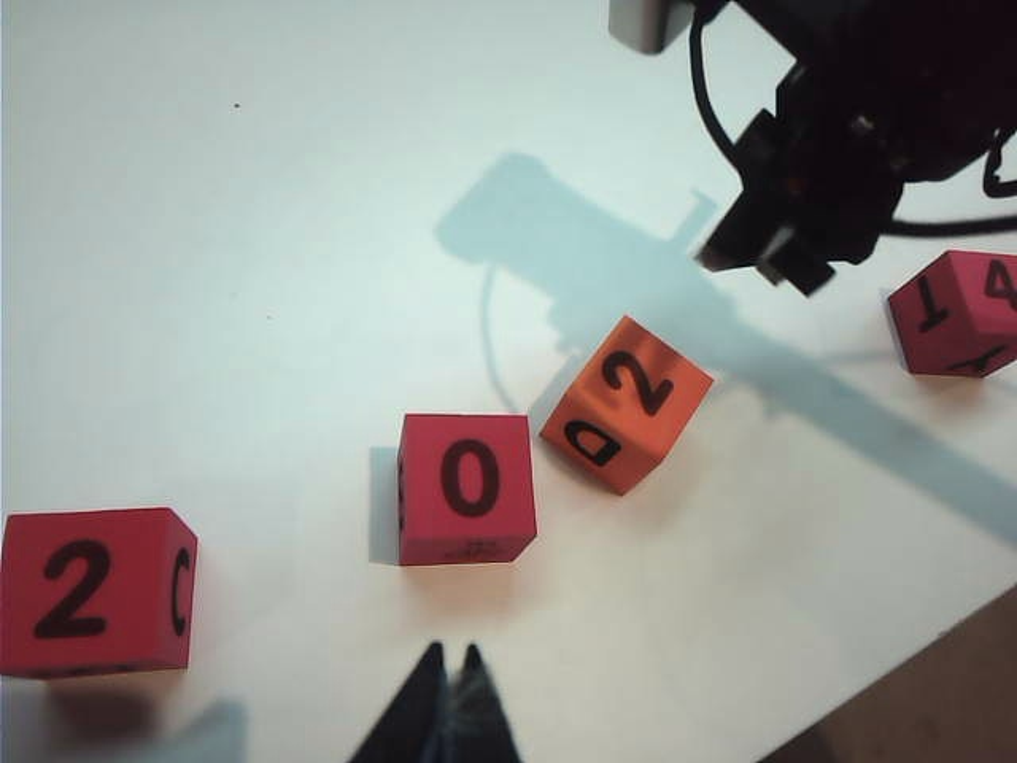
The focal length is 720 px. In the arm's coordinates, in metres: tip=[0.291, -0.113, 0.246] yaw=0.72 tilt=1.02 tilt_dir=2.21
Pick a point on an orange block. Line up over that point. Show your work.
Orange block: at (620, 420)
Going straight down, the gripper lands at: (413, 750)
Gap right in the picture ≈ 0.073 m
Gap up in the picture ≈ 0.123 m
Picture right, in the arm's axes = (cos(yaw), sin(yaw)) = (cos(0.72), sin(0.72)) = (0.752, 0.659)
Picture up, in the arm's axes = (-sin(yaw), cos(yaw)) = (-0.659, 0.752)
Move = gap right · picture right + gap up · picture up = 0.073 · (0.752, 0.659) + 0.123 · (-0.659, 0.752) = (-0.026, 0.141) m
New position = tip + move = (0.291, -0.113) + (-0.026, 0.141) = (0.265, 0.028) m
Distance to move = √((-0.026)² + 0.141²) = 0.143 m
Lined up to begin with (within 0.02 m)? 0.143 ≥ 0.02, so no
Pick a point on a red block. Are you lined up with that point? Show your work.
Red block: at (97, 584)
Going straight down, the gripper lands at: (413, 750)
Gap right in the picture ≈ -0.110 m
Gap up in the picture ≈ 0.043 m
Picture right, in the arm's axes = (cos(yaw), sin(yaw)) = (cos(0.72), sin(0.72)) = (0.752, 0.659)
Picture up, in the arm's axes = (-sin(yaw), cos(yaw)) = (-0.659, 0.752)
Move = gap right · picture right + gap up · picture up = -0.110 · (0.752, 0.659) + 0.043 · (-0.659, 0.752) = (-0.111, -0.040) m
New position = tip + move = (0.291, -0.113) + (-0.111, -0.040) = (0.180, -0.153) m
Distance to move = √((-0.111)² + (-0.040)²) = 0.118 m
Lined up (within 0.02 m)? 0.118 ≥ 0.02, so no
